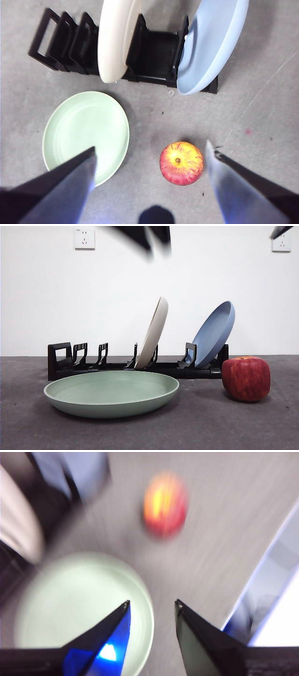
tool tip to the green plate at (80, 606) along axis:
17.5 cm
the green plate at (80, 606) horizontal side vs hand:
Left
